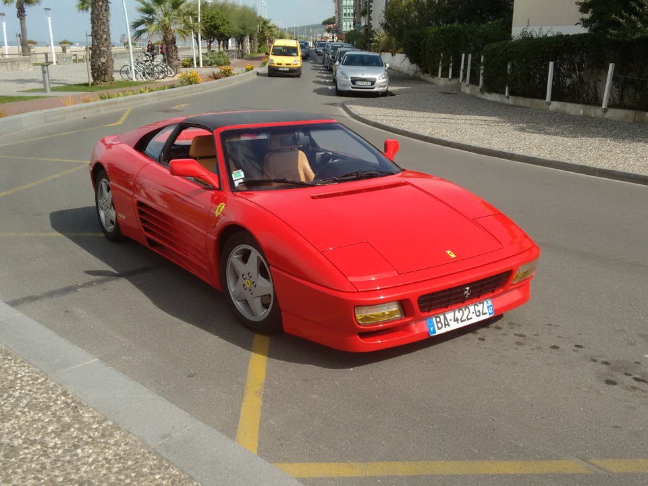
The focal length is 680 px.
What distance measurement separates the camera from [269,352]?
431cm

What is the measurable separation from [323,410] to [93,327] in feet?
6.37

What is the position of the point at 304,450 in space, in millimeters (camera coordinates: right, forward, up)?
(-90, 3219, -985)

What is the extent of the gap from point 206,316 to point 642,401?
290 centimetres

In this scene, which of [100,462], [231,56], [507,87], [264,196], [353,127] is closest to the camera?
[100,462]

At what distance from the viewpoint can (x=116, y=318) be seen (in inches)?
192

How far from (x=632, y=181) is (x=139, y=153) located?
7645 mm

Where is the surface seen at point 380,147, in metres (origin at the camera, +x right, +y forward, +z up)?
(1.10, 13.20, 1.87)

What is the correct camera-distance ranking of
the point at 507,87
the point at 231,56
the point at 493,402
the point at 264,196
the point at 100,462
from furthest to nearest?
the point at 231,56 > the point at 507,87 > the point at 264,196 > the point at 493,402 > the point at 100,462

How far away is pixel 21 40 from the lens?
6516 centimetres

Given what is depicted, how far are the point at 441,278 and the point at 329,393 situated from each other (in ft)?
3.01

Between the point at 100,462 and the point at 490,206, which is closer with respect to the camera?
the point at 100,462

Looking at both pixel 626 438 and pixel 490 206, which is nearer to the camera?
pixel 626 438

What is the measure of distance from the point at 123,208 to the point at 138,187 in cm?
43

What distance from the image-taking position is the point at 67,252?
6.45 meters

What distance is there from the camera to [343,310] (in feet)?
12.4

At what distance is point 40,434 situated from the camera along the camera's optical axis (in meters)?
3.20

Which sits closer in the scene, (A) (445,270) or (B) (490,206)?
(A) (445,270)

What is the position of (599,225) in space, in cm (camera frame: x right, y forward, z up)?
(307, 743, 20)

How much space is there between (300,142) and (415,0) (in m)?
38.1

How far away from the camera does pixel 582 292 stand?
17.3 feet

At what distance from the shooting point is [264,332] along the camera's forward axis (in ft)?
14.7

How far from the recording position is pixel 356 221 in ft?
14.0
